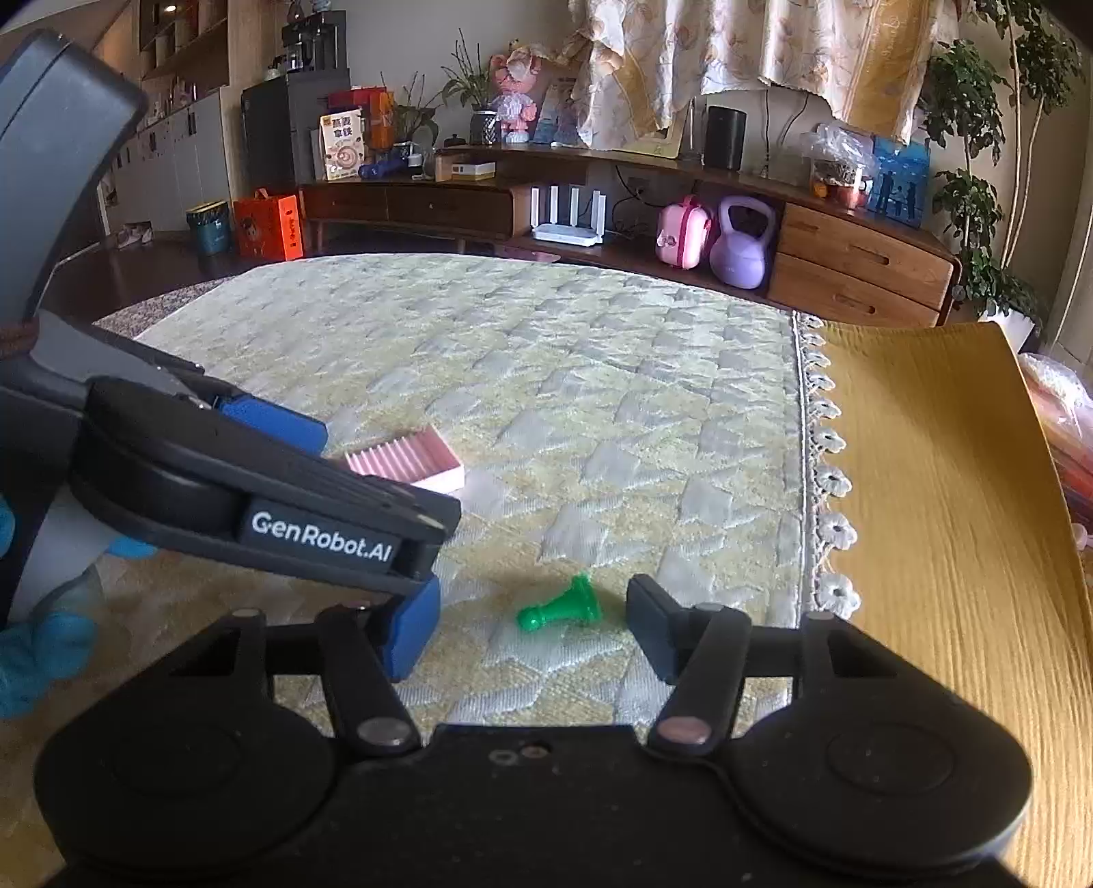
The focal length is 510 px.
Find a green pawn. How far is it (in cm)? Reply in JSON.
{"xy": [562, 605], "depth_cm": 16.2}
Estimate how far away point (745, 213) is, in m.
1.24
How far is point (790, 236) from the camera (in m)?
1.14
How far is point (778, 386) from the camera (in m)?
0.28
